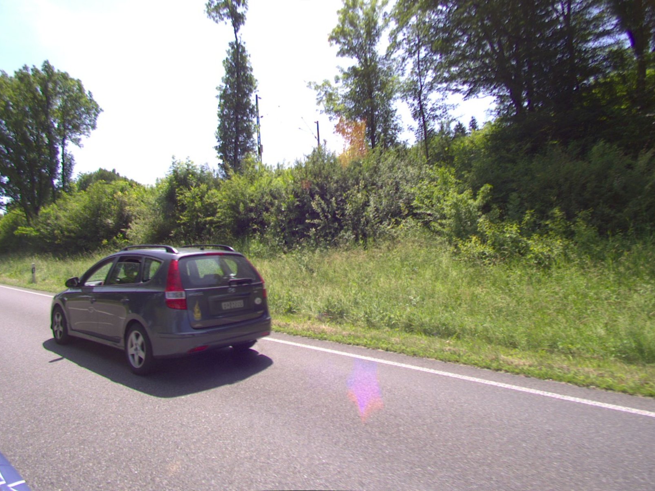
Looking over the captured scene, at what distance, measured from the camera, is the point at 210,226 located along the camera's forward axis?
21.2 meters

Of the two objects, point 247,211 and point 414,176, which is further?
point 247,211

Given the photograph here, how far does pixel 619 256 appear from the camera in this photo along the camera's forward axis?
10.1 m

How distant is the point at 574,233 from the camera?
1159 cm

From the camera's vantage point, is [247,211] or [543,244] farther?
[247,211]

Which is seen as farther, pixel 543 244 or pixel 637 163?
pixel 637 163

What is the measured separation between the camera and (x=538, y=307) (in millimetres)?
7200

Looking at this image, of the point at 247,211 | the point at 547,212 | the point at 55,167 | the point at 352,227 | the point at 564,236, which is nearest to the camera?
the point at 564,236

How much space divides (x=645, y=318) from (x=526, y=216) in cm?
588

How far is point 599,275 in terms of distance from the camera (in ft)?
29.5

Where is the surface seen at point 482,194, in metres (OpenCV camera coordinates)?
(4.77, -1.54, 12.88)

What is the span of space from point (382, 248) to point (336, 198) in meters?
4.42

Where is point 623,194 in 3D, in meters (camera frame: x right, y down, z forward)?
(7.79, -1.29, 11.17)

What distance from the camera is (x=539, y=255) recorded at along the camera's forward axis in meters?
10.3

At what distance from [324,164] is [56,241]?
94.7 feet

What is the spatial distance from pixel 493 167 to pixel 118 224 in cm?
2410

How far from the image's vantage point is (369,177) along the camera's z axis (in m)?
18.0

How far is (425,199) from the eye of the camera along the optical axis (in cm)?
1605

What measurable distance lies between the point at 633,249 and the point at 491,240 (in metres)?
3.06

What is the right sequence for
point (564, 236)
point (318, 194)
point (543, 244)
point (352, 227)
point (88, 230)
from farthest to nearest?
point (88, 230), point (318, 194), point (352, 227), point (564, 236), point (543, 244)

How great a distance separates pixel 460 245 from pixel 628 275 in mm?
3652

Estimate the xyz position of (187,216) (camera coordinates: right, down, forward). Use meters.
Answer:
(-7.72, -1.56, 22.13)

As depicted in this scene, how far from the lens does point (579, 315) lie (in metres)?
7.04
